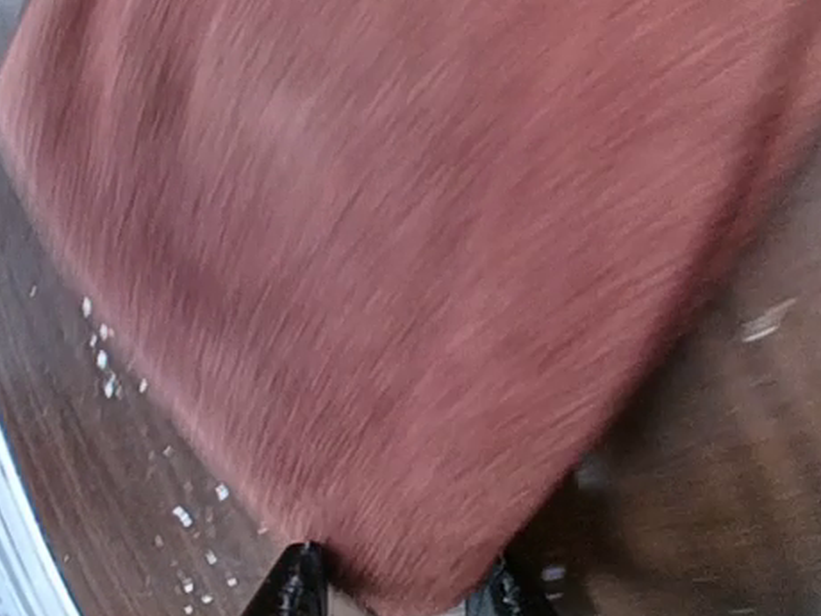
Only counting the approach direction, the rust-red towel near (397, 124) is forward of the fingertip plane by 0.03 metres.
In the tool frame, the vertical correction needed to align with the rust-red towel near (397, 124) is 0.07 metres up.
